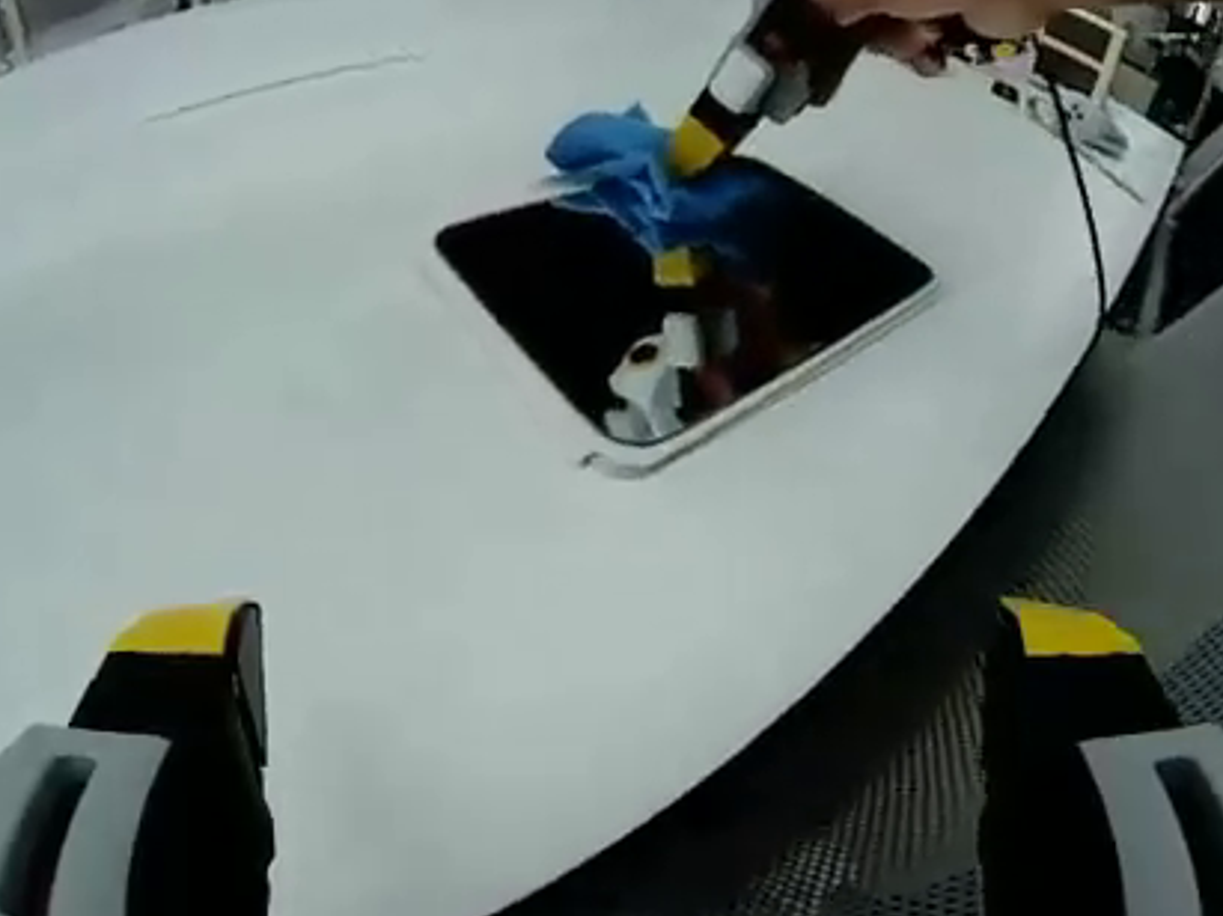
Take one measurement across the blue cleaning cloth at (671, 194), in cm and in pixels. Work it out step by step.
Real size ≈ 12.1 cm
Endpoints: (559, 134), (745, 234)
Size in pixels = √((745 - 559)² + (234 - 134)²) = 211 px
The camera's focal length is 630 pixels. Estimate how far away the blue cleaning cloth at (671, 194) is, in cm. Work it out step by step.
Depth = focal length · real size / size in pixels = 630 · 12.1 / 211 = 36.1 cm
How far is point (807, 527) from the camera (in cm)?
21.0
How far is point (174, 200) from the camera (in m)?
0.337
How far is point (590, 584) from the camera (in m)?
0.188
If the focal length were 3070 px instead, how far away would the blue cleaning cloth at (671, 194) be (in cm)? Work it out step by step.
Depth = focal length · real size / size in pixels = 3070 · 12.1 / 211 = 176.1 cm
